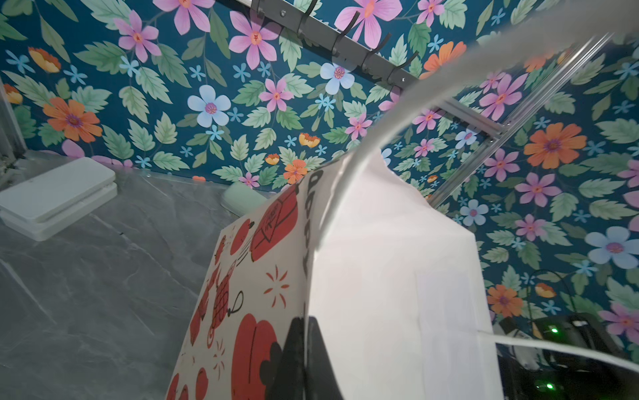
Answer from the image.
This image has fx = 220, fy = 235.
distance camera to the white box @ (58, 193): 36 centimetres
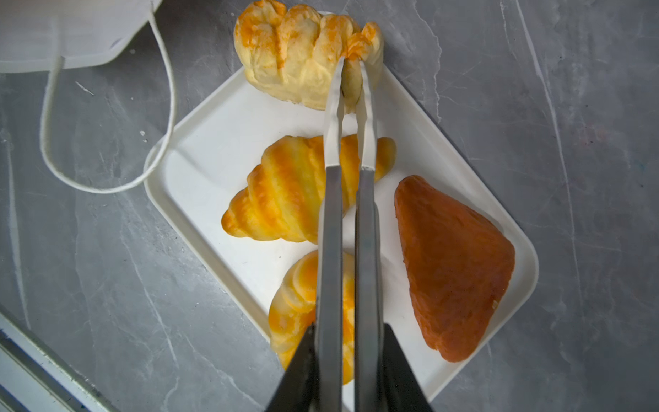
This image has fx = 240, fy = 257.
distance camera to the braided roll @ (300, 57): 16 centimetres
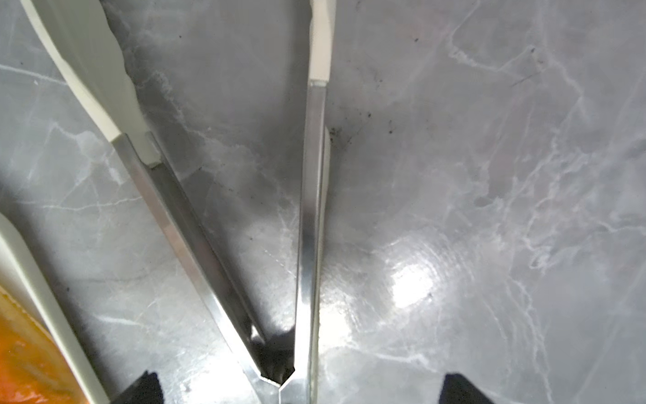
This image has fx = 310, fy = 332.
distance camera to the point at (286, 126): 13 centimetres
